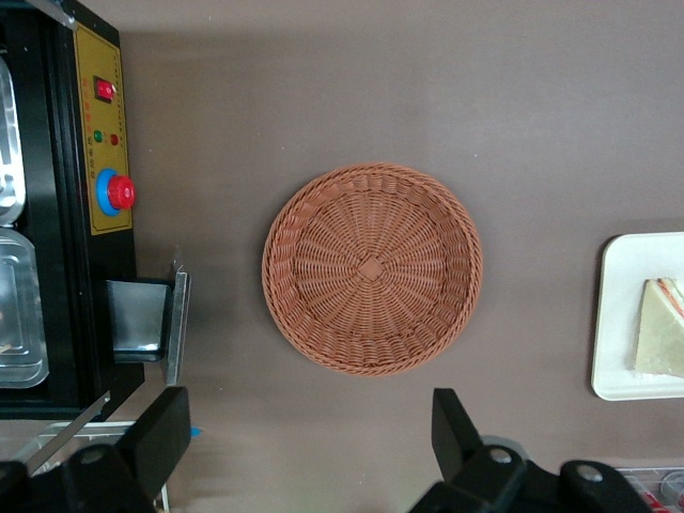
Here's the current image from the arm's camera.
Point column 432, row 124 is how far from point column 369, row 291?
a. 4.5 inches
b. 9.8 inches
b.
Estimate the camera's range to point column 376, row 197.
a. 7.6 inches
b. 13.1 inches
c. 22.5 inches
c.
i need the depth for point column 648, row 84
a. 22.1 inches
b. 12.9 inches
a.
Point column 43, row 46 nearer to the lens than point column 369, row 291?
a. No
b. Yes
b.
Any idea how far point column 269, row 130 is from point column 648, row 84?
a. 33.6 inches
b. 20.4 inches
b.
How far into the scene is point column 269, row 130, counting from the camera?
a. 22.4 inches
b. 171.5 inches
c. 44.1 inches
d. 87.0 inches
a.
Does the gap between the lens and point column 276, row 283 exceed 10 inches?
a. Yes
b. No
a.
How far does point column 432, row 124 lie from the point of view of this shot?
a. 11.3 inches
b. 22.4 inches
b.
